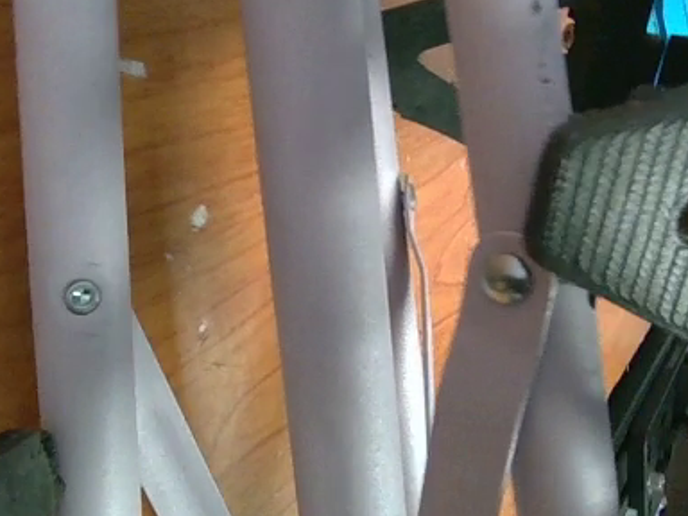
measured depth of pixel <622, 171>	0.074 m
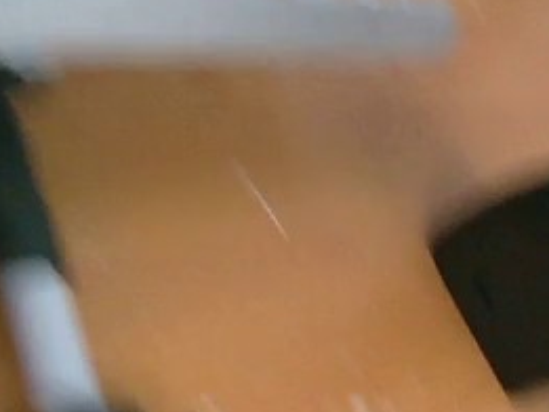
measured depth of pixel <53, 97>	0.368 m
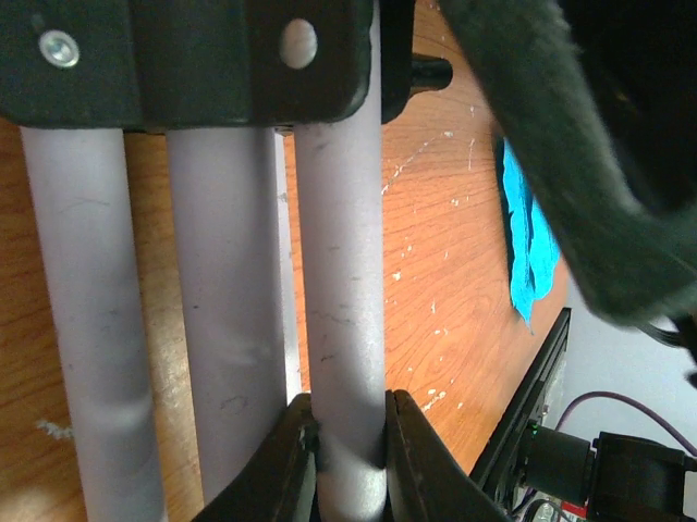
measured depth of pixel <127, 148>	0.087 m
